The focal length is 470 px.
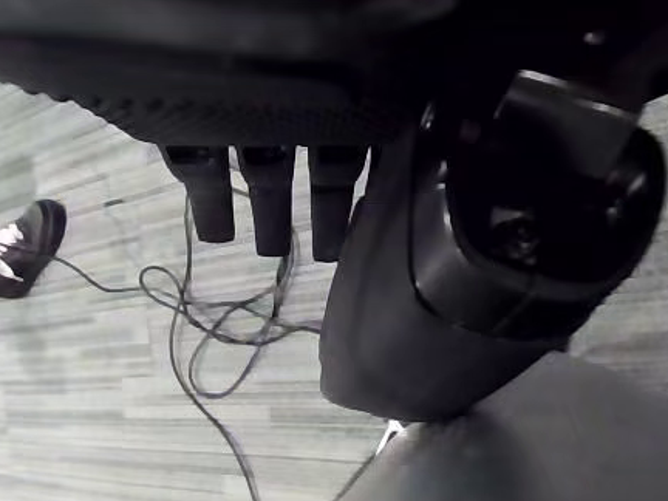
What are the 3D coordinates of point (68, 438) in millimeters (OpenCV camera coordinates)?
(-565, 401, 979)

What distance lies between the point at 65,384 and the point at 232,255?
20.36 inches

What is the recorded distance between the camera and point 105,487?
0.921 m

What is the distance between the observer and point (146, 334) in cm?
88.5

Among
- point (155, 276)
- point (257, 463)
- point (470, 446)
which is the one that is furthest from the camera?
point (155, 276)

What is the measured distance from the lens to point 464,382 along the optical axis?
9.3cm

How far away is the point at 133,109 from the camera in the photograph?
7.0cm

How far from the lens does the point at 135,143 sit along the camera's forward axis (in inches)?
36.37

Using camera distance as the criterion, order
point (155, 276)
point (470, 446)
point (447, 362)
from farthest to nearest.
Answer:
1. point (155, 276)
2. point (470, 446)
3. point (447, 362)

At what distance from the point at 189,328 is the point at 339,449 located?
1.132 feet

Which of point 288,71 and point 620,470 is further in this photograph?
point 620,470

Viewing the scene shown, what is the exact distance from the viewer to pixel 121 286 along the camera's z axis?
3.025ft

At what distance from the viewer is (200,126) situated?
0.078 m

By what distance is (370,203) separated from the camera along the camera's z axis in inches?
3.37

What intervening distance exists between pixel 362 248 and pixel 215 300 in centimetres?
76.1

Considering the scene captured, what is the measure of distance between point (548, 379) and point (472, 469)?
2.53 inches

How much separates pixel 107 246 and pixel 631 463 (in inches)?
38.86

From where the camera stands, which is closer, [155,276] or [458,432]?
[458,432]

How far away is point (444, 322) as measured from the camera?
72 mm

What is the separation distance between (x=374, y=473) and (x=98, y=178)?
100.9cm

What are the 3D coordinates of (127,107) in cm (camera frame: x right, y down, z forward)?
(-2.9, -2.0, 6.9)

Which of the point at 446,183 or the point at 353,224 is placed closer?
the point at 446,183

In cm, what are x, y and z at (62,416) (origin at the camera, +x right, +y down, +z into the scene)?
(-58.2, 35.8, 99.0)
